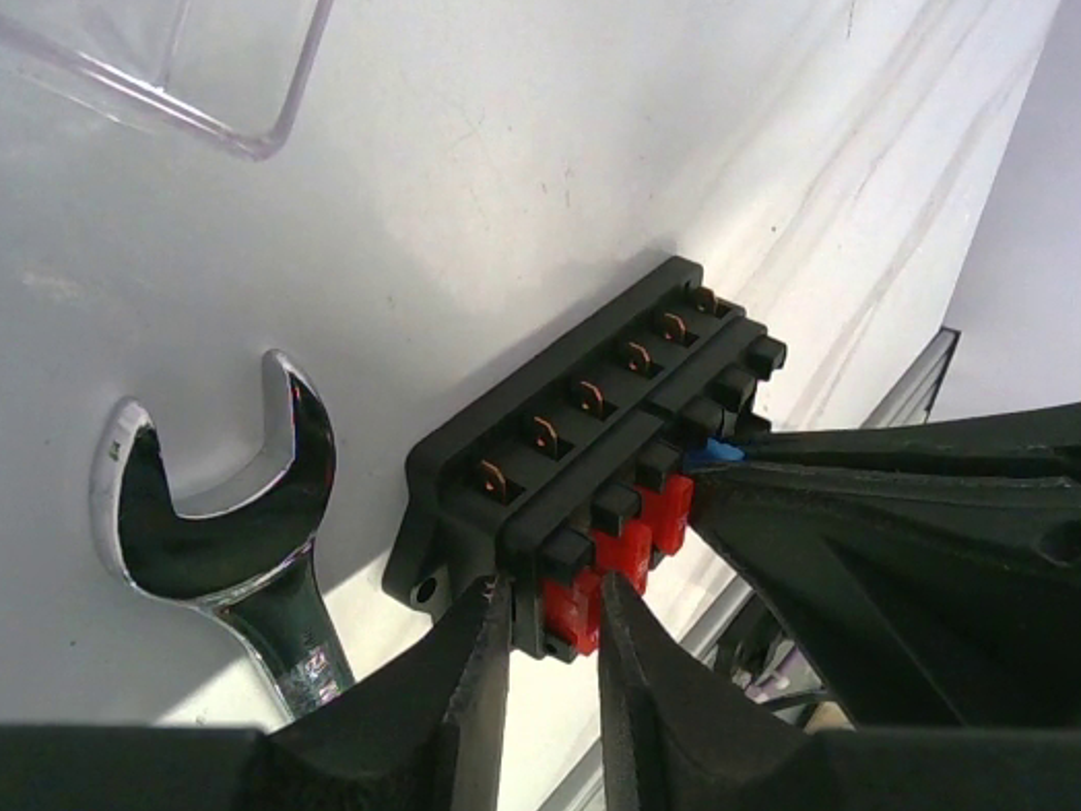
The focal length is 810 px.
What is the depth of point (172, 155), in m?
0.089
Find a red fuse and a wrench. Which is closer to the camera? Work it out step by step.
Red fuse: pixel (667, 508), depth ≈ 16.2 cm
Wrench: pixel (223, 552), depth ≈ 11.0 cm
Depths: 11.0 < 16.2
Closer: wrench
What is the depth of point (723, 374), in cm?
17.9
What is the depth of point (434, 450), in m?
0.144
